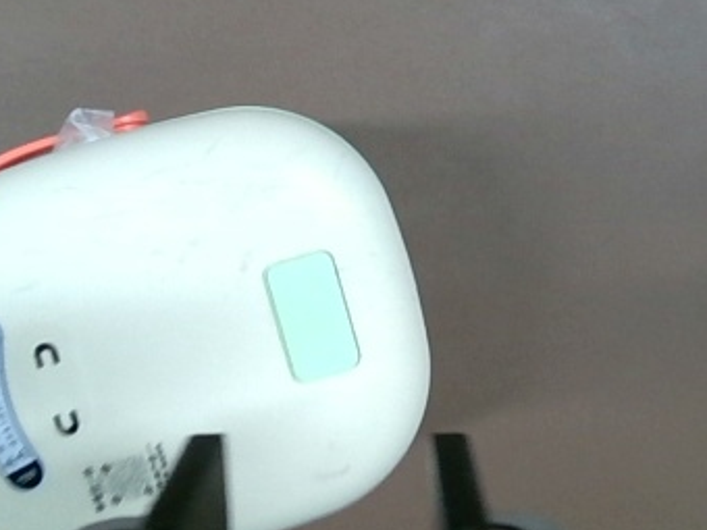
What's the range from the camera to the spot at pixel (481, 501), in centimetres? 12 cm
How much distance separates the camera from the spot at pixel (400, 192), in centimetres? 47 cm
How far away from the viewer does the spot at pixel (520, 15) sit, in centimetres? 45 cm
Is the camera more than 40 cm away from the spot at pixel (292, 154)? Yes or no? no
